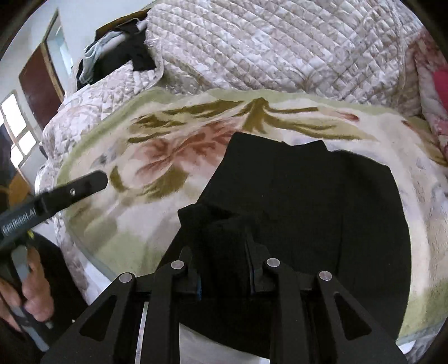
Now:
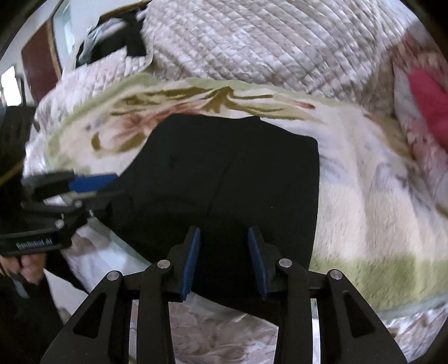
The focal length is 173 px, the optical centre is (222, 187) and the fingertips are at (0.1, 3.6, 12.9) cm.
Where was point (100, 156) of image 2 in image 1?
[128, 201]
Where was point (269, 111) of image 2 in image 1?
[322, 129]
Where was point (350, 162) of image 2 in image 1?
[408, 185]
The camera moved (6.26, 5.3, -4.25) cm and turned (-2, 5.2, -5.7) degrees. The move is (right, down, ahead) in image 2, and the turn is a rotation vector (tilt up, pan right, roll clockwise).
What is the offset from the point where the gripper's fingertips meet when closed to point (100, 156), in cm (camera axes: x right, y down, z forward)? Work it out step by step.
Match in image 1: (128, 201)
Lens distortion: too large to triangulate
Depth ≈ 24.1 cm
Right of the camera ≈ -21.0 cm
Down from the camera ≈ -5.5 cm
From the fingertips = (right, down, depth) − fingertips = (-21.0, -5.5, 24.1) − (0.1, 3.6, 12.9) = (-21.1, -9.1, 11.2) cm
Would closing now pinch that exact spot? no
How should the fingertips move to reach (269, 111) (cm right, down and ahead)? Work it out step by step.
Match in image 1: (322, 129)
Lens distortion: too large to triangulate
Depth ≈ 28.7 cm
Right of the camera ≈ 8.6 cm
Down from the camera ≈ -14.0 cm
From the fingertips = (right, down, depth) − fingertips = (8.6, -14.0, 28.7) − (0.1, 3.6, 12.9) = (8.5, -17.6, 15.8) cm
Would closing now pinch that exact spot? no
